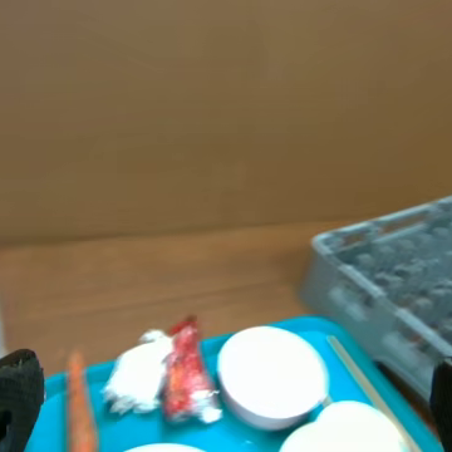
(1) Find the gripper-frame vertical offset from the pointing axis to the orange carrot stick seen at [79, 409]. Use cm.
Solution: The TCP, moving up or down in the end effector's frame to center on the orange carrot stick seen at [79, 409], needs to go 26.5 centimetres down.
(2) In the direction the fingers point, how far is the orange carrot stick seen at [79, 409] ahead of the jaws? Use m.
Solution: Roughly 0.209 metres ahead of the tips.
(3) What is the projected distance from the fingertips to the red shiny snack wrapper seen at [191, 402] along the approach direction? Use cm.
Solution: Close to 23.7 centimetres.
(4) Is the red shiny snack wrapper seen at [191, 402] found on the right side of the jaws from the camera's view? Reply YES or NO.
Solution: NO
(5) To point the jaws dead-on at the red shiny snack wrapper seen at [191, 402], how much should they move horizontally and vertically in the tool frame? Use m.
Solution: It's 0.050 metres left and 0.286 metres down in the gripper's frame.
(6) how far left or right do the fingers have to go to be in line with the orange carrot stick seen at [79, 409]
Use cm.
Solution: Roughly 15.6 centimetres left.
